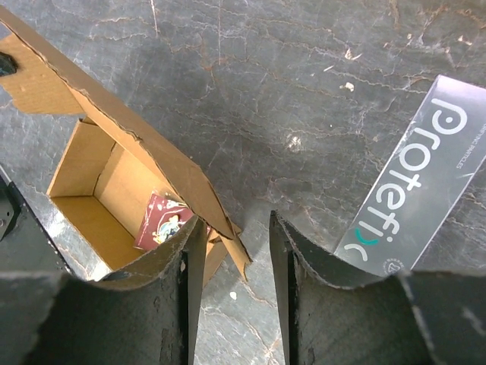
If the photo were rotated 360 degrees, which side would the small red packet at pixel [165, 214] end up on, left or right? Left
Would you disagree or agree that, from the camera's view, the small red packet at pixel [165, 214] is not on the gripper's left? Disagree
